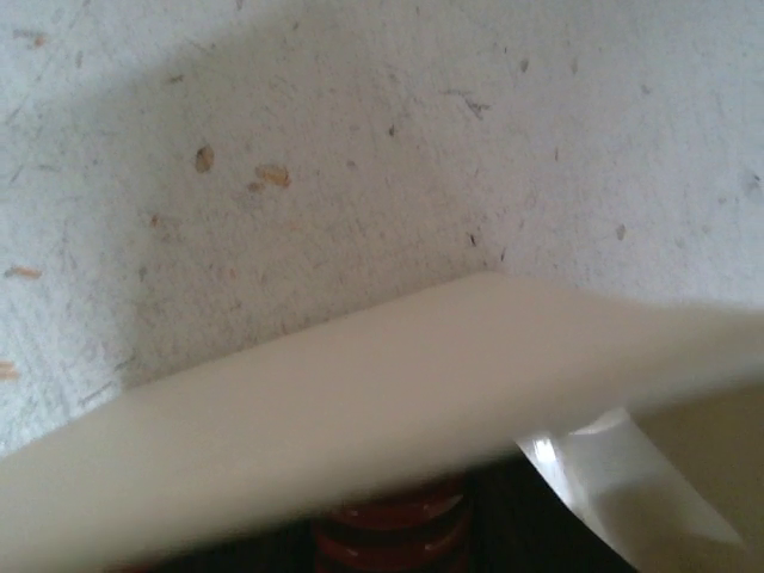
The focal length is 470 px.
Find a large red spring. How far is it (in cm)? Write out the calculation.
Pixel: (412, 531)
Endpoints: (313, 525), (468, 525)
Span in pixels = 468 − 313 = 155 px
Real span ≈ 2.6 cm
Distance = focal length × real span ÷ span in pixels = 470 × 2.6 ÷ 155 = 7.9 cm
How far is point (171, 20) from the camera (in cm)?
8.8
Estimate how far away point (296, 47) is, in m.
0.089
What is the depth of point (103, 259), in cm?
9.8
